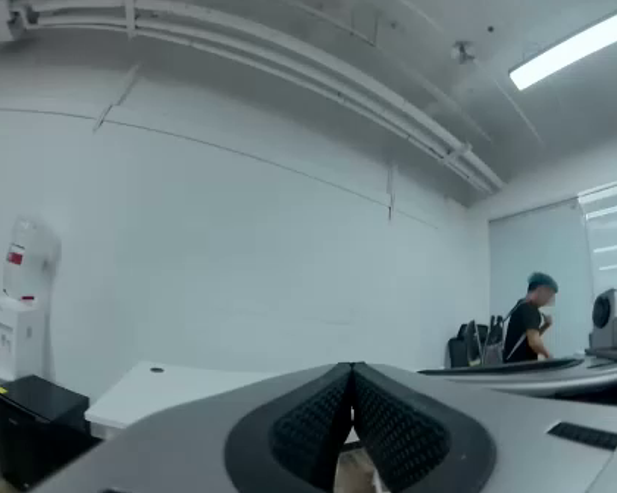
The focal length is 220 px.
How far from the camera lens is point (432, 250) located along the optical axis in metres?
2.004

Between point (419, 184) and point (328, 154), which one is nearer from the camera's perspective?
point (328, 154)

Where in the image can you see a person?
(525, 317)

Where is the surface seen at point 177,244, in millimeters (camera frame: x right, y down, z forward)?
(-822, -17, 1328)

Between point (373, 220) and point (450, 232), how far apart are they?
3.499ft

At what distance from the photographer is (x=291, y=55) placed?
1.317 metres

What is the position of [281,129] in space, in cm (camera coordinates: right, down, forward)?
(-24.2, -94.6, 171.2)

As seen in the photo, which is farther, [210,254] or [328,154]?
[328,154]

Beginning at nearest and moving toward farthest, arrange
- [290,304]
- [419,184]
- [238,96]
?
[290,304]
[238,96]
[419,184]

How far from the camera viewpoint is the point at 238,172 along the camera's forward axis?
1535 millimetres

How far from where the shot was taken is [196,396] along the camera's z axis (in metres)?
0.753

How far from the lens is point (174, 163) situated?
140.0cm

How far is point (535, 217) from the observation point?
154.6 cm

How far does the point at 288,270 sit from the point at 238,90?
1558mm

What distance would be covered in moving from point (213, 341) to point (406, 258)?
5.418 ft

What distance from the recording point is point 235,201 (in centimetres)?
149.2

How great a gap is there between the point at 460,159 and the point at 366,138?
0.976 m

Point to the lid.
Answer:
(153, 370)

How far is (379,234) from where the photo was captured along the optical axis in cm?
182.2
